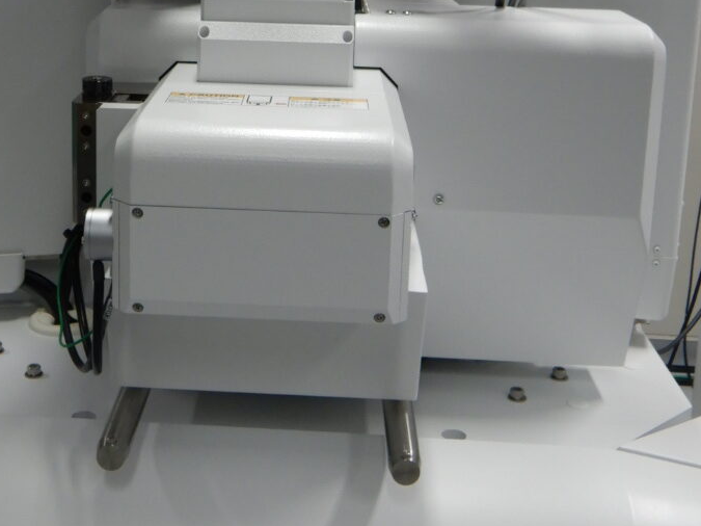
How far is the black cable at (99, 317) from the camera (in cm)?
105.3
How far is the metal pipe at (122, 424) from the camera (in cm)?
100.7
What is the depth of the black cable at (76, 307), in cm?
106.6
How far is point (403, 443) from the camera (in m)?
0.994
